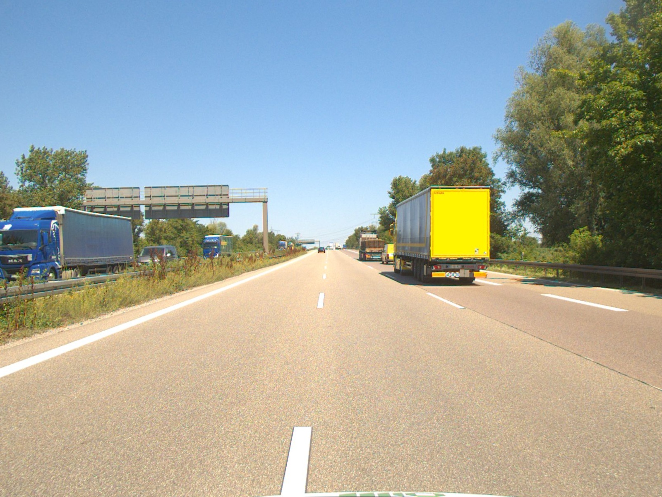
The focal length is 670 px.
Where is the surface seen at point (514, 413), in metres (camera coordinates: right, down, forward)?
(1.73, 1.49, 6.26)

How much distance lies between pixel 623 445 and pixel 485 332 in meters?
7.04

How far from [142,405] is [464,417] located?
3.18 m

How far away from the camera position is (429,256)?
2890 centimetres

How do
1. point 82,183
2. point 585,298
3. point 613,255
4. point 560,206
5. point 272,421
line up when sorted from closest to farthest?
point 272,421 → point 585,298 → point 613,255 → point 560,206 → point 82,183

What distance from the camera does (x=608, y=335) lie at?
11755mm

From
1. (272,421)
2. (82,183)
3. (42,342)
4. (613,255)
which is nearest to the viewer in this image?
(272,421)

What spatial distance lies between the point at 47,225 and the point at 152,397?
32.2 meters

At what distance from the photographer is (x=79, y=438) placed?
5.55m

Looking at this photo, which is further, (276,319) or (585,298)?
(585,298)

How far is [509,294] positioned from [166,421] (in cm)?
1791

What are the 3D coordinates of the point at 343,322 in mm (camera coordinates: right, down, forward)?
(267, 1498, 14218)

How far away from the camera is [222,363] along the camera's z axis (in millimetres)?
9154

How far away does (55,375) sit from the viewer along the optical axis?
828 centimetres

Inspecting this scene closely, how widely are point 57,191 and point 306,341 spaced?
67.7 meters

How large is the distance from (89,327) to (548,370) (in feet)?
30.3

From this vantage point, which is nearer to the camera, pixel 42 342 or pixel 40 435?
pixel 40 435

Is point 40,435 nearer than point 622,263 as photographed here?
Yes

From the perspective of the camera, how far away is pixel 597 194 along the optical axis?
200ft

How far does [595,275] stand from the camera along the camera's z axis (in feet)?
114

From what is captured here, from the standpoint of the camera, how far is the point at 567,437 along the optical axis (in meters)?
5.53

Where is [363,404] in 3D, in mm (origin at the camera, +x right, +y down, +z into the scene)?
(321, 1486, 6701)

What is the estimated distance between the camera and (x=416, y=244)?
3348 cm
